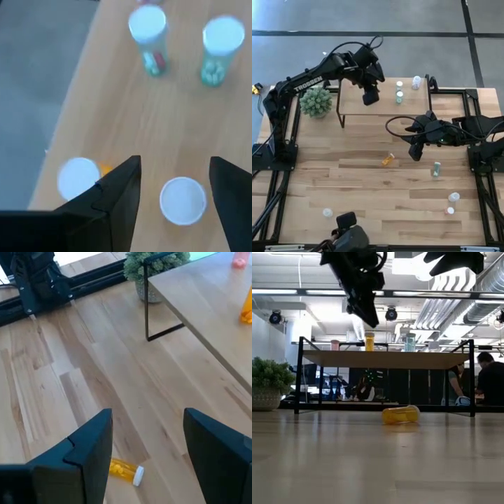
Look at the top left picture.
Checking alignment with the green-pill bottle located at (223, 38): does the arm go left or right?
Right.
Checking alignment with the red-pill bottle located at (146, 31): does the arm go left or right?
Left.
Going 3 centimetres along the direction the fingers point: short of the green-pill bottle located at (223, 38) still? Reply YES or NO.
YES.
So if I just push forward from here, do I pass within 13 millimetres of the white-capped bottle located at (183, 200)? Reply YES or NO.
NO.
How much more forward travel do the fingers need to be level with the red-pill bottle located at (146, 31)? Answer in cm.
7.1 centimetres.
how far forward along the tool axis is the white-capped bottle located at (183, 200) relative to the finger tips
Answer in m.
0.009 metres.
